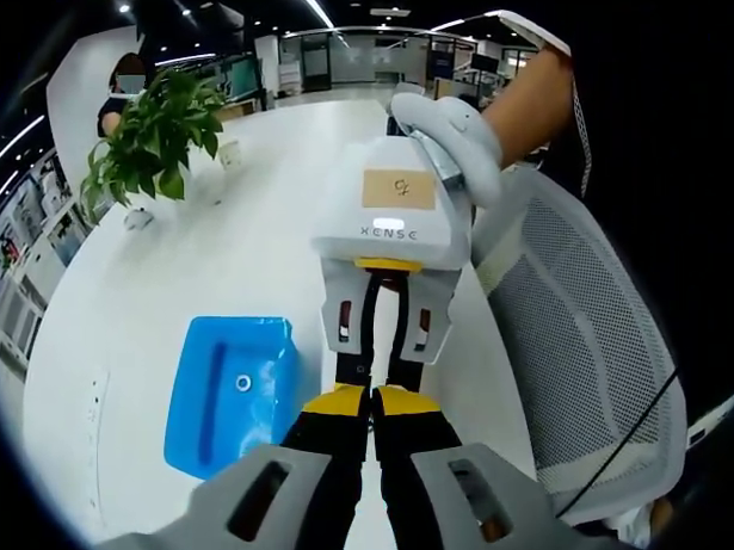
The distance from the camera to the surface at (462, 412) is 8 in.
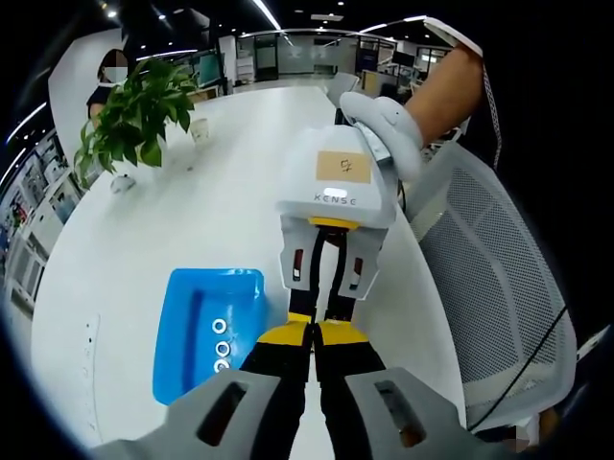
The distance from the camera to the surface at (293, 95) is 40 in.
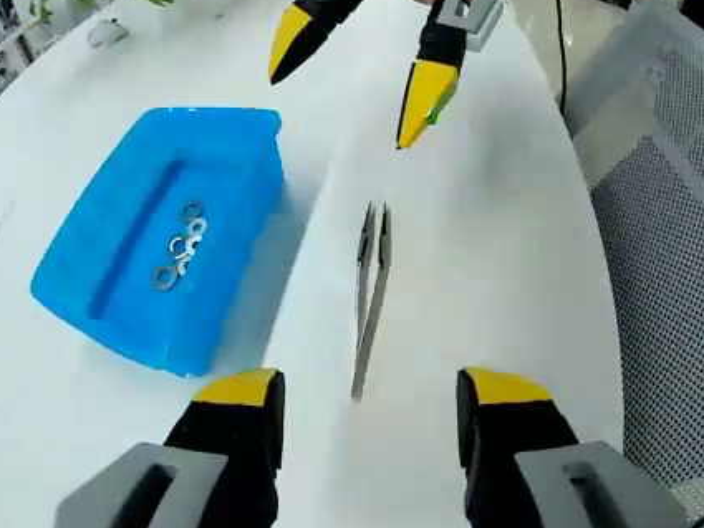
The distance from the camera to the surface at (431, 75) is 6 in.
